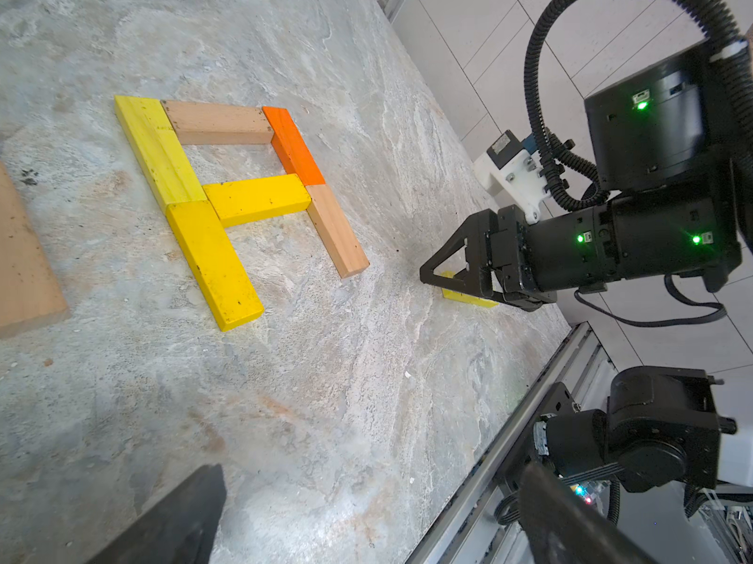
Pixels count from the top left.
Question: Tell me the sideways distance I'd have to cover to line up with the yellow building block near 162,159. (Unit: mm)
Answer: 151 to the left

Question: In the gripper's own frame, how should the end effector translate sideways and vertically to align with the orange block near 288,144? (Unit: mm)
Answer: 81 to the left / 72 up

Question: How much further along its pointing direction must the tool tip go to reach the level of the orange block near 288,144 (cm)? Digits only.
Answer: 27.7

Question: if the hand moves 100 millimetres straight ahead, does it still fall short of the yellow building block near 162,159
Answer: Yep.

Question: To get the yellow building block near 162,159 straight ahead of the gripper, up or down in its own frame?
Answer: up

